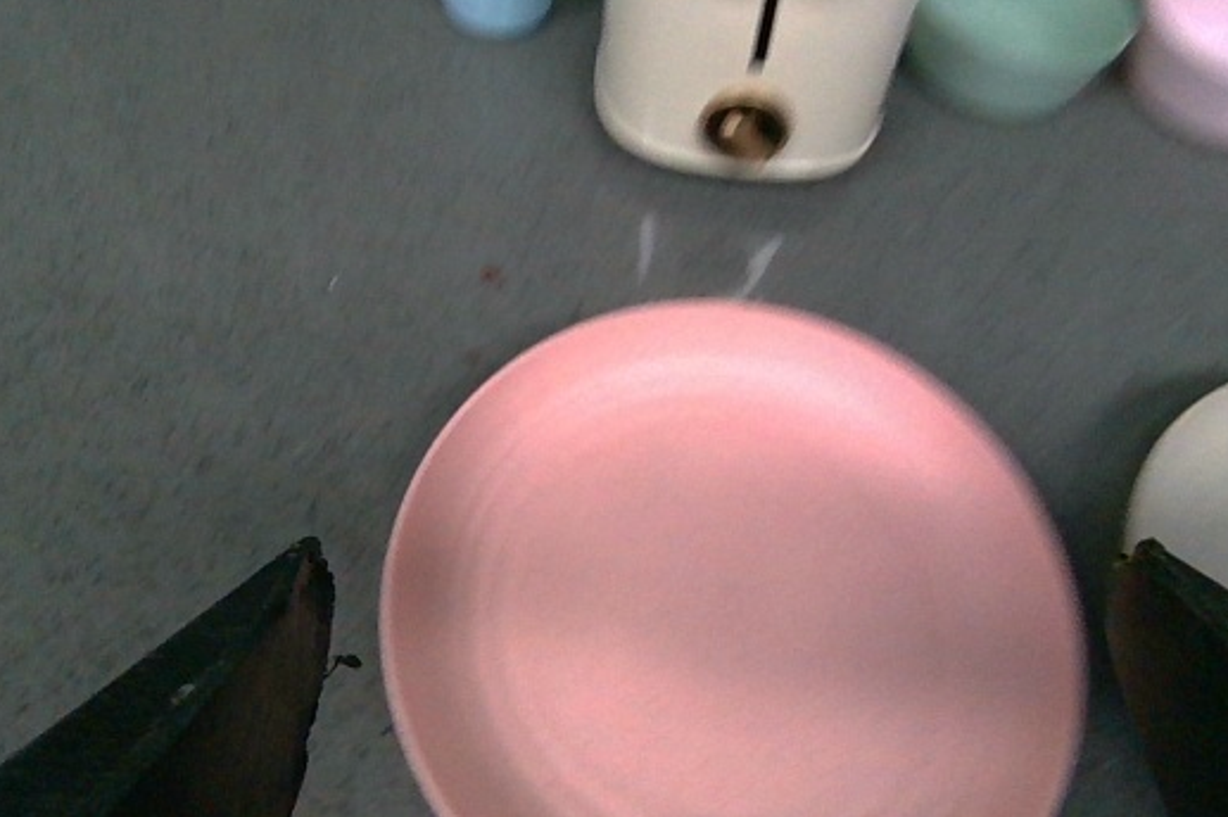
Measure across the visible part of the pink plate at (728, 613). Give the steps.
Physical size ≈ 22.3 cm
Opposite edges: (381, 616), (1077, 616)
Size in pixels = 1077 − 381 = 696 px
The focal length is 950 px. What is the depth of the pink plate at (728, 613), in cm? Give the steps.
Depth = focal length × physical size / size in pixels = 950 × 22.3 / 696 = 30.4 cm
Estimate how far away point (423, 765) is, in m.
0.26
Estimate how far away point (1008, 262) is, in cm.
44.2
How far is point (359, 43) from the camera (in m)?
0.50
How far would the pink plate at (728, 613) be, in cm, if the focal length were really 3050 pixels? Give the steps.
Depth = focal length × physical size / size in pixels = 3050 × 22.3 / 696 = 97.7 cm
